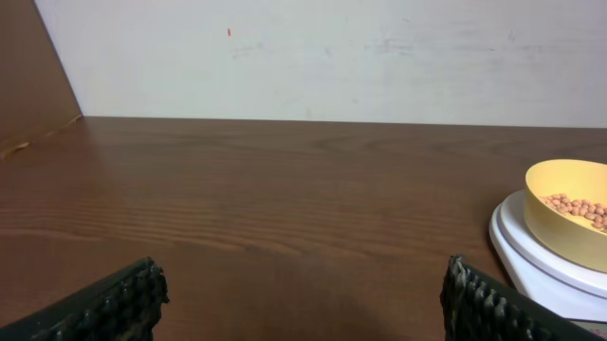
Which way is the scale located at 561,284 from the hand, and how far along each of the hand's axes? Right: 21.3 cm, then down: 12.5 cm, then forward: 11.6 cm.
Is the bowl located at 574,178 further left than the gripper is? No.
For this image, determine the depth of the bowl located at 574,178. 30.7 cm.
